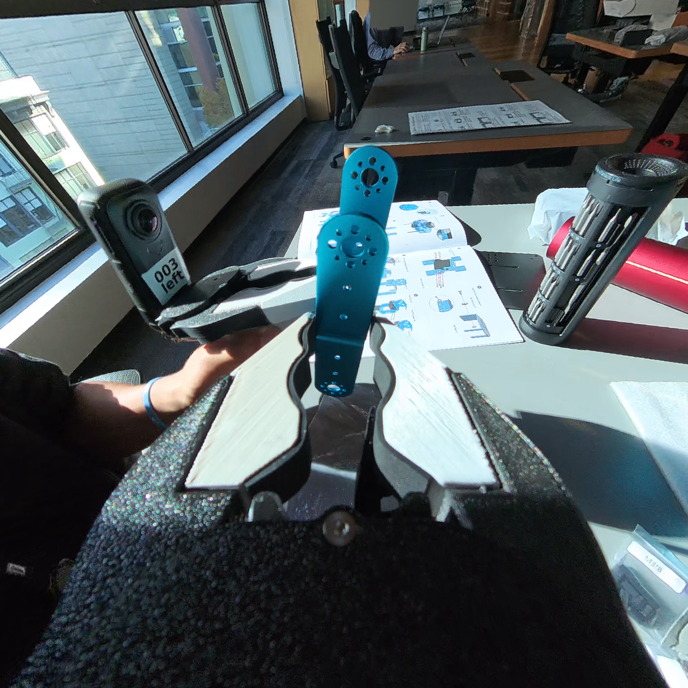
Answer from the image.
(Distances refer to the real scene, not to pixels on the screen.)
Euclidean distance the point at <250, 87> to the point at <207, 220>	2.22 metres
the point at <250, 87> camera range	3.27 metres
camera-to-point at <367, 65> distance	3.03 metres
